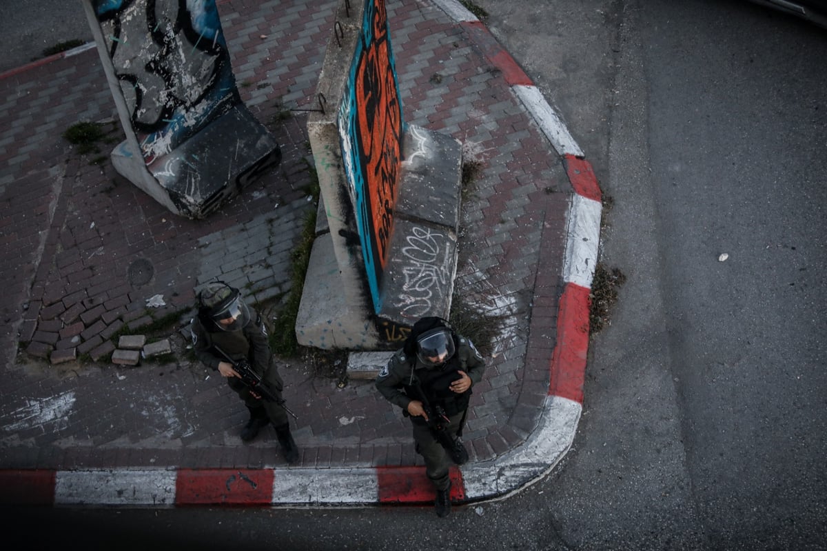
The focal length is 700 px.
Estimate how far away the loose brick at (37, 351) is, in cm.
618.0
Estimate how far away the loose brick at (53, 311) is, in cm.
643.8
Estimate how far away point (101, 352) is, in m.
6.117
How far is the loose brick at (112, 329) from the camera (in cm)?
625.4
